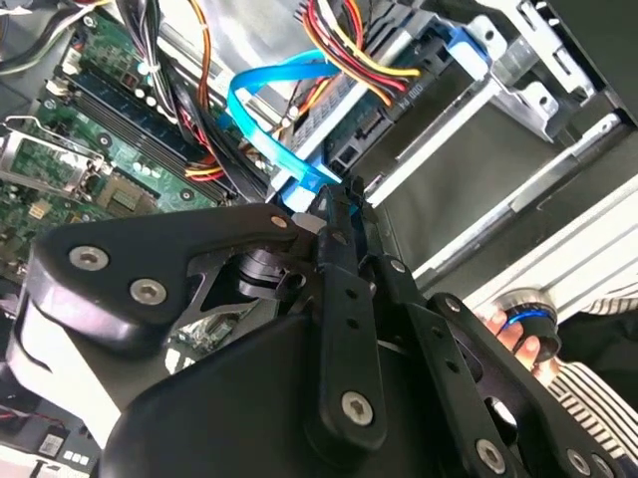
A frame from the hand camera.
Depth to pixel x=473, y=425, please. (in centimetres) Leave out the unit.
7.0
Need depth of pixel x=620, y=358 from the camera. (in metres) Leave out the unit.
0.673
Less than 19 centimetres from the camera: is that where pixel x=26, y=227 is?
no
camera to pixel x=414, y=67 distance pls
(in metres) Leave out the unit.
0.156
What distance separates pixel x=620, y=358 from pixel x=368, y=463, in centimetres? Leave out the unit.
81.7
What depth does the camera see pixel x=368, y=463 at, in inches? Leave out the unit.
2.4
